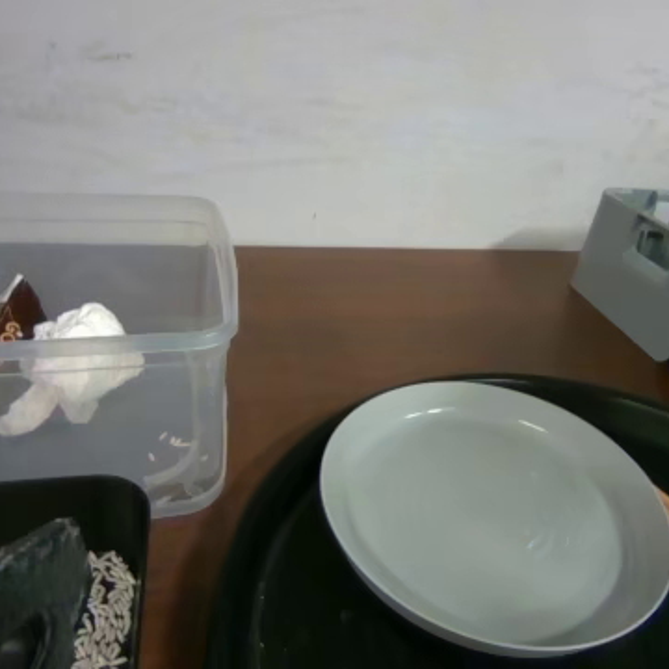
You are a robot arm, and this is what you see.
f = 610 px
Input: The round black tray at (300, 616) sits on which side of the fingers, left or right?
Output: Left
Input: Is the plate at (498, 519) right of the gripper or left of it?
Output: Right
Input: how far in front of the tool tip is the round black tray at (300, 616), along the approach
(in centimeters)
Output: Around 11.6 cm
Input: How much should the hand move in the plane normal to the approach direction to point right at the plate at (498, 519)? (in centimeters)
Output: 6.3 cm right; 16.7 cm down
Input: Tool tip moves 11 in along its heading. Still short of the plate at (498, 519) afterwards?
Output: No
